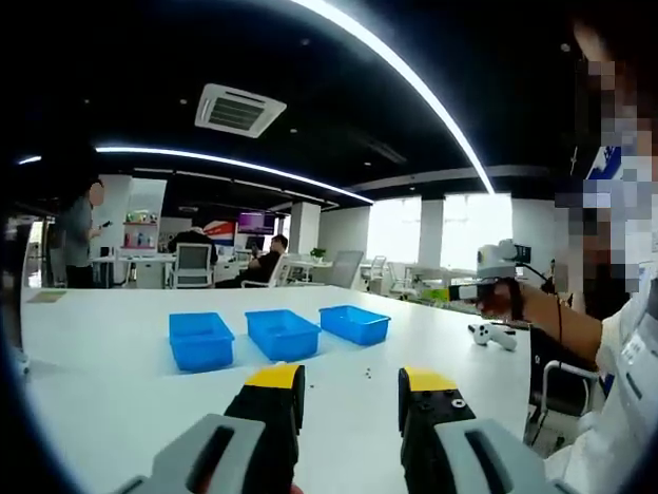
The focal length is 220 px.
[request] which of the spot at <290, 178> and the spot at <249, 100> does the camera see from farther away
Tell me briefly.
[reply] The spot at <290, 178>, I'd say.
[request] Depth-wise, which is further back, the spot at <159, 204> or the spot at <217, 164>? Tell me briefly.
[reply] The spot at <217, 164>.
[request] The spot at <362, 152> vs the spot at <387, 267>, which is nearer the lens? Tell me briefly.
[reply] The spot at <362, 152>.
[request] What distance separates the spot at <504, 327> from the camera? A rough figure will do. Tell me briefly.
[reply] Roughly 0.6 m from the viewpoint.
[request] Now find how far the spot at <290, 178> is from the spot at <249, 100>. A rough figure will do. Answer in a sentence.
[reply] They're about 2.9 m apart.
